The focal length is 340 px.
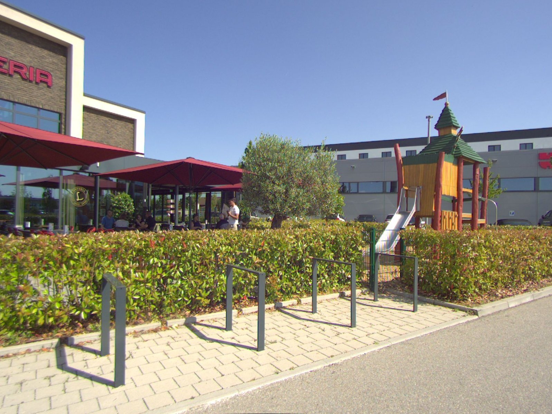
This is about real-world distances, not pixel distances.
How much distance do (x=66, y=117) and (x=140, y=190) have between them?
5851mm

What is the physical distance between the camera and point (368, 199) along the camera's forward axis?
34104 millimetres

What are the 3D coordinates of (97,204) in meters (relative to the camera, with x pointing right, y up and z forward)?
(-7.37, 0.10, 13.81)

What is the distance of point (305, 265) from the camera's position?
19.1 feet

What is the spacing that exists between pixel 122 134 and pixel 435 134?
15.5 meters

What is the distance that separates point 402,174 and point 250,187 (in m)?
6.66

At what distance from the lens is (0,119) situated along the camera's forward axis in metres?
7.02

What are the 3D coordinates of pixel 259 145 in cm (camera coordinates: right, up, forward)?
(-32, 112, 644)

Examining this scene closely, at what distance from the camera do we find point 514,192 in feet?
95.6

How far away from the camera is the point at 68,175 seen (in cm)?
1470

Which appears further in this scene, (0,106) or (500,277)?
(0,106)

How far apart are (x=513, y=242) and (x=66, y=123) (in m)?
17.5

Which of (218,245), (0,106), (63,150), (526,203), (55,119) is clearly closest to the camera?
(218,245)

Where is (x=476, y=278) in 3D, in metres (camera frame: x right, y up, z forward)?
(3.39, -1.16, 5.81)

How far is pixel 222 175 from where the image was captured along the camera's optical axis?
13185 millimetres

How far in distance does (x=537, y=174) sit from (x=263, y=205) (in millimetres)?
31521

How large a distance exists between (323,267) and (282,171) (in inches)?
73.0

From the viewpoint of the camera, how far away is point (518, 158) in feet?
95.9

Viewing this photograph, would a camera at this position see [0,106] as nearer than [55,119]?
Yes

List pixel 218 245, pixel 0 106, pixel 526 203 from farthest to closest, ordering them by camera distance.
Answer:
1. pixel 526 203
2. pixel 0 106
3. pixel 218 245

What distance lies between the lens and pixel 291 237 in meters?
5.79

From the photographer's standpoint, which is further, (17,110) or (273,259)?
(17,110)

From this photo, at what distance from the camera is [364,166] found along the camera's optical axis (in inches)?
1351
